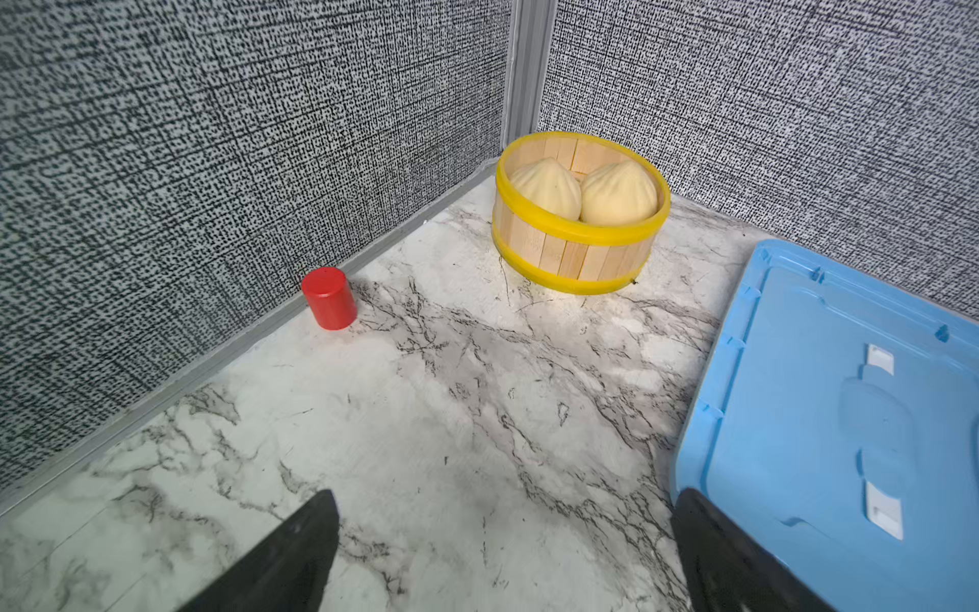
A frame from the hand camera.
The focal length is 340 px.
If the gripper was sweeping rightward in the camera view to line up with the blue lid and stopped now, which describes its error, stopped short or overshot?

stopped short

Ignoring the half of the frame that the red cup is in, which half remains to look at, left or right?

right

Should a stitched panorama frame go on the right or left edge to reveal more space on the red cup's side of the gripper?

left

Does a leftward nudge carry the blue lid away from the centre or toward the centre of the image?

toward the centre

